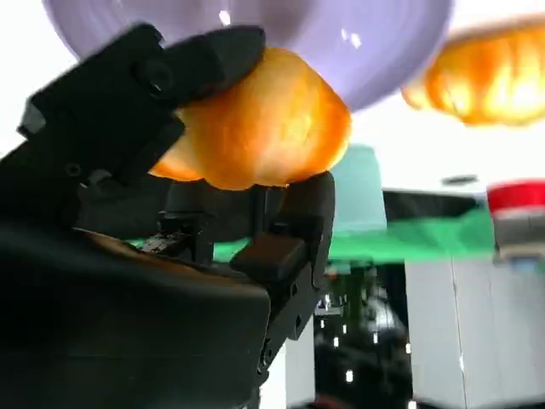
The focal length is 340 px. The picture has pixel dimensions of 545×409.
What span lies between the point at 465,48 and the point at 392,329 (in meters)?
4.537

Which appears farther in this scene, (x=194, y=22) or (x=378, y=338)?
(x=378, y=338)

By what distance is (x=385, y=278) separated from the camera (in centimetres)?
423.3

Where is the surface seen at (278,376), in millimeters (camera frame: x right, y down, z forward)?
(35, 961, 1890)

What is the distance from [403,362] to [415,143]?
4525 mm

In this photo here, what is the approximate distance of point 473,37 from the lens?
0.648 feet

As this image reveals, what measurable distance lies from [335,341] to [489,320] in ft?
7.104

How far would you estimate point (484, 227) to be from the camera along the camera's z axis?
89.8cm

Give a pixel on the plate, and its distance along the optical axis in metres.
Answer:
[366, 43], 0.197 metres

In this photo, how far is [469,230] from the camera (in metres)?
0.887

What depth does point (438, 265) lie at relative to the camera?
2363mm

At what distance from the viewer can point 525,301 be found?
2.360 meters

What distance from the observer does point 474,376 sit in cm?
220.1

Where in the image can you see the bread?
[256, 128]

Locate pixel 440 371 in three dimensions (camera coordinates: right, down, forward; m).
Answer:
(1.182, 1.153, 2.326)

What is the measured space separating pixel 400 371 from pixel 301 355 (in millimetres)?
2469

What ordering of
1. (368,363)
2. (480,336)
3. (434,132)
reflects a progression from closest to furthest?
(434,132) → (480,336) → (368,363)

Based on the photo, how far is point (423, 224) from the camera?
865mm

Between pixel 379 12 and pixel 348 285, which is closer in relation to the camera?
pixel 379 12
